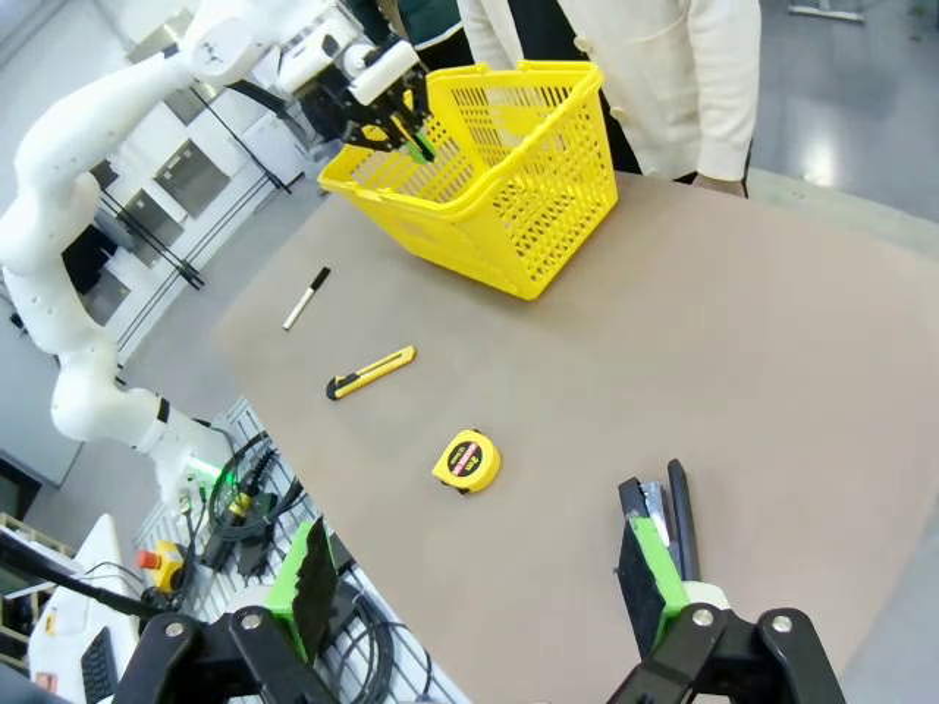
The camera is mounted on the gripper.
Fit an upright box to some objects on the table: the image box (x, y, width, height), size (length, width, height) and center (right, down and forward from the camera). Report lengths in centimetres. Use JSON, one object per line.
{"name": "yellow tape measure", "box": [431, 430, 69, 63], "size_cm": [6.0, 5.6, 2.4], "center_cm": [0.3, 11.3, 52.3]}

